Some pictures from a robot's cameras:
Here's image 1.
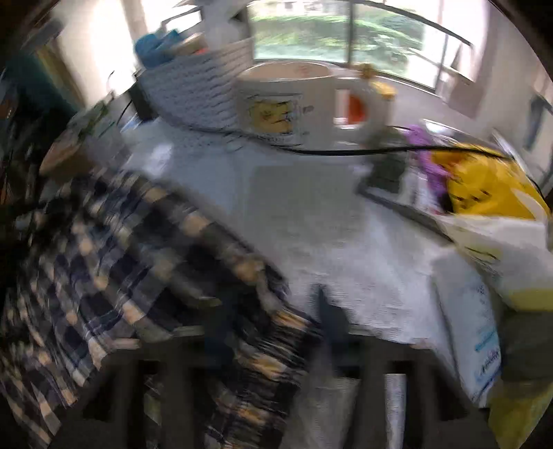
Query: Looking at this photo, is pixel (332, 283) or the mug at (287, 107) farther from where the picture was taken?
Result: mug at (287, 107)
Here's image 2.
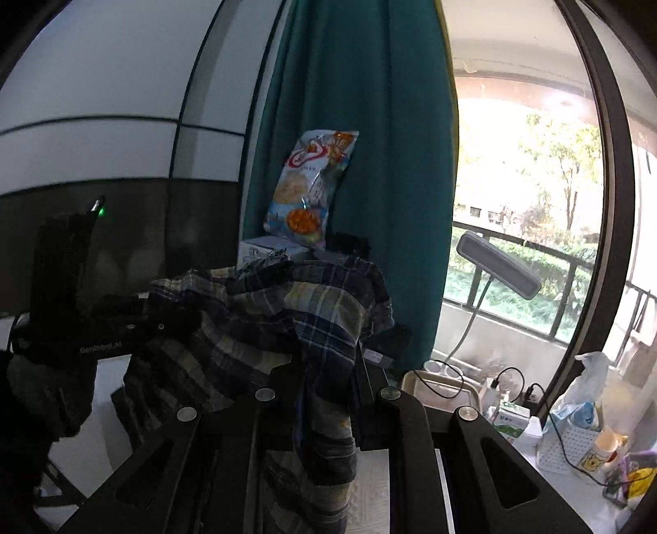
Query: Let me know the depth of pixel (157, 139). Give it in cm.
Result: 37.2
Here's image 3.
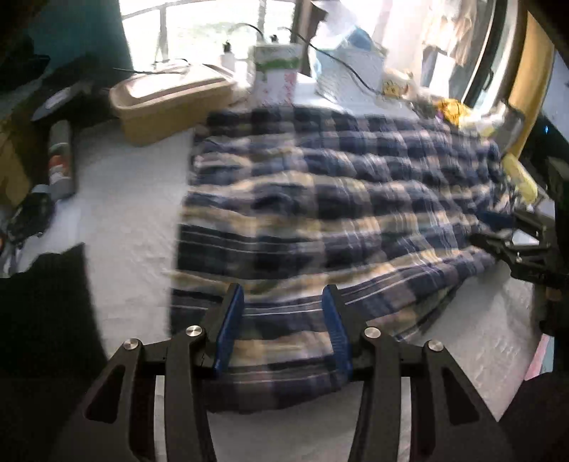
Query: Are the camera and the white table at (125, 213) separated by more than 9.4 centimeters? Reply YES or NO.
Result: YES
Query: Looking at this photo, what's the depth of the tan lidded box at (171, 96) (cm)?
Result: 17.9
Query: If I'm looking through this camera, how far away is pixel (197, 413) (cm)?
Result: 4.0
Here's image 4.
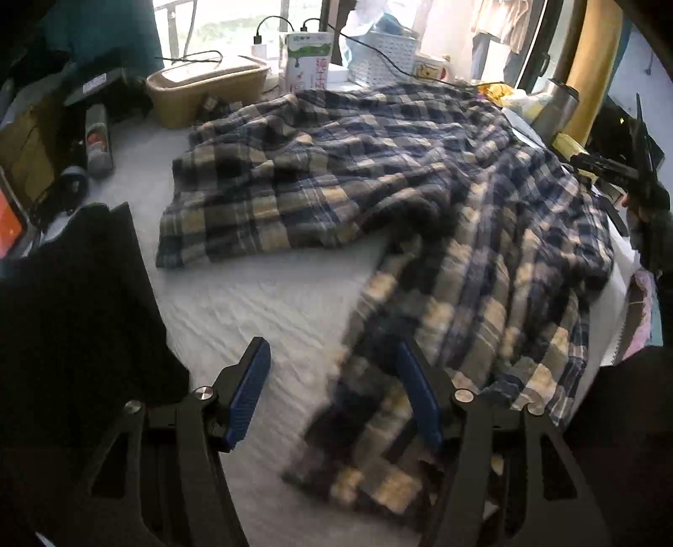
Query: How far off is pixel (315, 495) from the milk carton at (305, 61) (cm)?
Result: 42.9
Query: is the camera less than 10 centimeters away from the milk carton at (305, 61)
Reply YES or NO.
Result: NO
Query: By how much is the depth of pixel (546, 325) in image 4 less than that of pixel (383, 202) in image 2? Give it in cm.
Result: 40.5
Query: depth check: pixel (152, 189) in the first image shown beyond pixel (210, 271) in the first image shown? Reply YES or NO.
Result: YES
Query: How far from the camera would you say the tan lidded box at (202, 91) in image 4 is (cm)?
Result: 20.8
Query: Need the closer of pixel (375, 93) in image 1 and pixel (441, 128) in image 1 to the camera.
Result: pixel (375, 93) in image 1
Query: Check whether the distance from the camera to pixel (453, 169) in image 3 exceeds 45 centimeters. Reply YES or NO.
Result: NO
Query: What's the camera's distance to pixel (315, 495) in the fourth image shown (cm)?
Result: 8.6
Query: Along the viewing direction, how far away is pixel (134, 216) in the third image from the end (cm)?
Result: 39.0
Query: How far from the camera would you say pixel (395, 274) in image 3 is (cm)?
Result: 13.4
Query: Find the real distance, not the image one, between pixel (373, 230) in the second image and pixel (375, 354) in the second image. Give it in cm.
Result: 28.3
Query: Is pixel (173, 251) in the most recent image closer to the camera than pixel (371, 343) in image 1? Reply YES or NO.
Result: NO
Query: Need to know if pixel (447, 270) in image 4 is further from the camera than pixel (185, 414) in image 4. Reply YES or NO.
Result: YES
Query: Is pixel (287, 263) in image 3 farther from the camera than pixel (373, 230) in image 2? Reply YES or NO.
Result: NO
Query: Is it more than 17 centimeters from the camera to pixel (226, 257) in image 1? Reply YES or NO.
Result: NO
